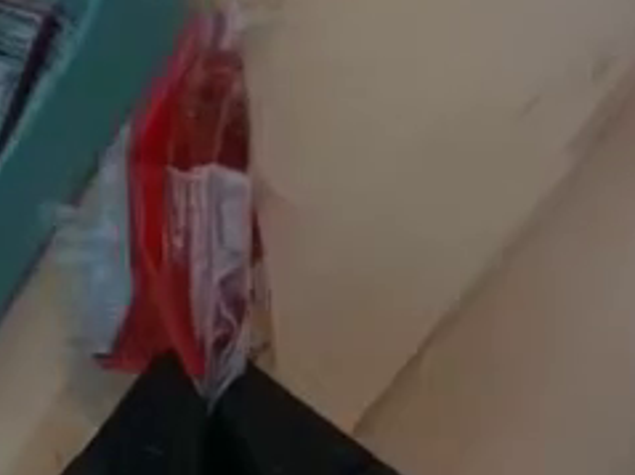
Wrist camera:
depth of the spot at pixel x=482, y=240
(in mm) 308
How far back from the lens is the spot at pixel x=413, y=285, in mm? 310
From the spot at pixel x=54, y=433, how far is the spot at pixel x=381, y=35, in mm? 196
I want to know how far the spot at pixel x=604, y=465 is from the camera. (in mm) 292
